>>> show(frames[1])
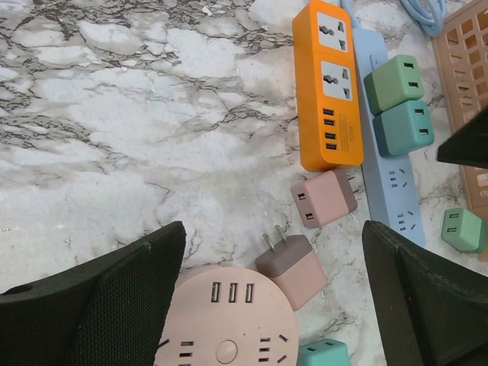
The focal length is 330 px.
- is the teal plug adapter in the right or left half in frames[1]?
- Right
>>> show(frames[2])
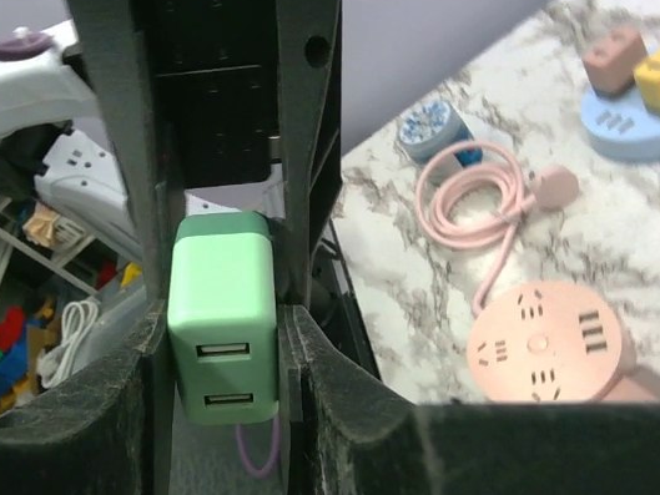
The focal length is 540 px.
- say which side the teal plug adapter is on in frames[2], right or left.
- Left
